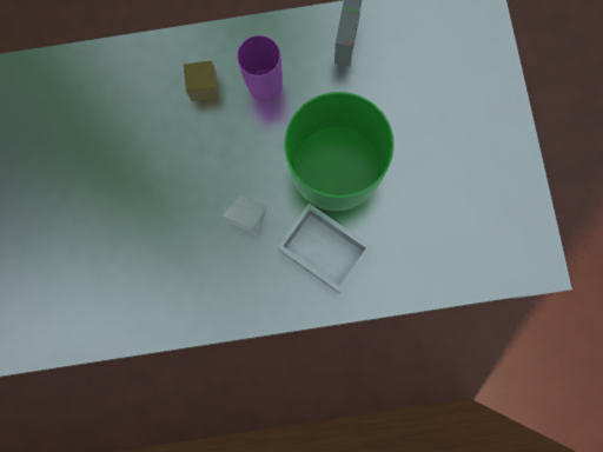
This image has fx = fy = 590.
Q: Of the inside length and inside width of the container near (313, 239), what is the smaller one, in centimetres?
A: 7
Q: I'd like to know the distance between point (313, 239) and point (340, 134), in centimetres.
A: 17
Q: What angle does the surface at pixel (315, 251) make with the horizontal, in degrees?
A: 0
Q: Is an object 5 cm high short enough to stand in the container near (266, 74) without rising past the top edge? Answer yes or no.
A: Yes
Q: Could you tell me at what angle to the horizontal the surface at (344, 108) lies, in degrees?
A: 88
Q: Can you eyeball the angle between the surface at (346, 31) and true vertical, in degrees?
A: 90
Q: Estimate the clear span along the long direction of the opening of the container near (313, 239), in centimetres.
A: 10
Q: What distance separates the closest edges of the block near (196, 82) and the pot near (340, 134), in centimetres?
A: 15
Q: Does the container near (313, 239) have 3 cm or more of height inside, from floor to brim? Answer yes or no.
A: Yes
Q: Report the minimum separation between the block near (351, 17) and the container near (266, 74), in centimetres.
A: 9
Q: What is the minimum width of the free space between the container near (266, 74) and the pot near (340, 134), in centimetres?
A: 7
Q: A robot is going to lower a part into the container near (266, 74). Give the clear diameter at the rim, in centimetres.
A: 6
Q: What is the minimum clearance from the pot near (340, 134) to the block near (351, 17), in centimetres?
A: 10
